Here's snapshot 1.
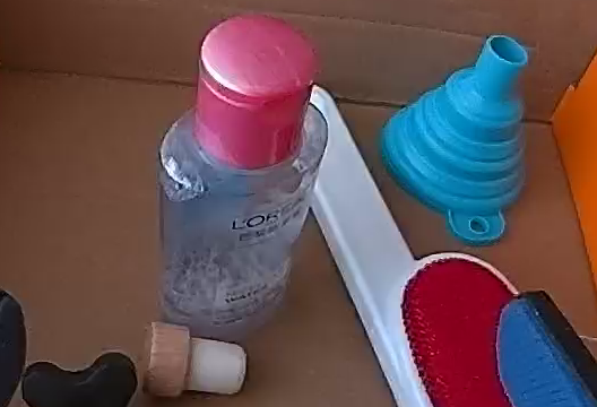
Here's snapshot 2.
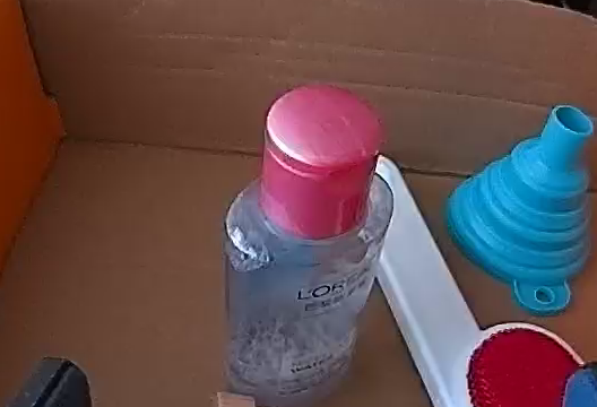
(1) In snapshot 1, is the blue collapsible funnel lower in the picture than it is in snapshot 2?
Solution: no
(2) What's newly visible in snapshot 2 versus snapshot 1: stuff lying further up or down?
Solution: up
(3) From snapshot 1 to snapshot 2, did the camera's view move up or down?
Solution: up
